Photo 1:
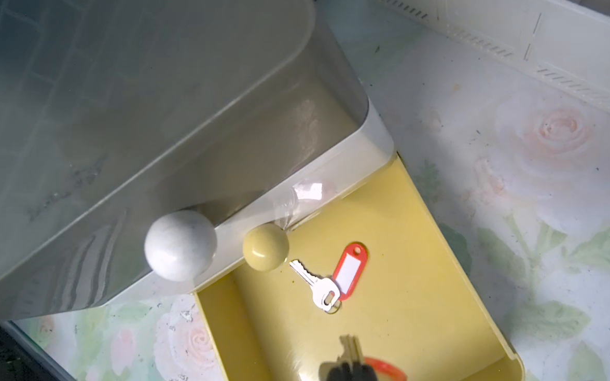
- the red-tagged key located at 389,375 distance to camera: 28.5 cm.
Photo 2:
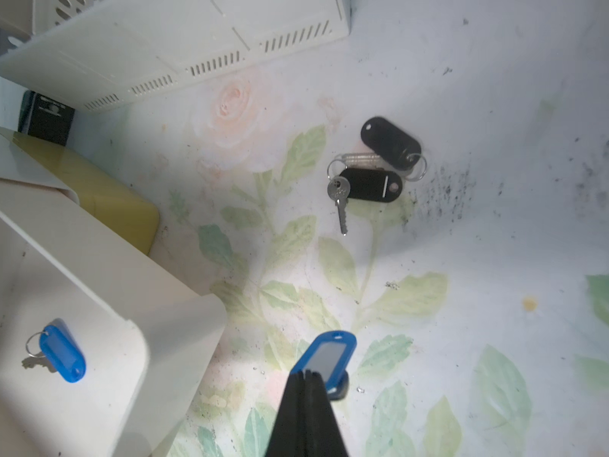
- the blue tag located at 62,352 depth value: 18.9 cm.
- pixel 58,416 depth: 19.5 cm.
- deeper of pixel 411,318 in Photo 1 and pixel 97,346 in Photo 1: Pixel 97,346 in Photo 1.
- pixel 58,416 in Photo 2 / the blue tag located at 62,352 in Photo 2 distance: 5.2 cm.
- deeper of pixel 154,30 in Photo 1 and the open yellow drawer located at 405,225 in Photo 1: The open yellow drawer located at 405,225 in Photo 1.
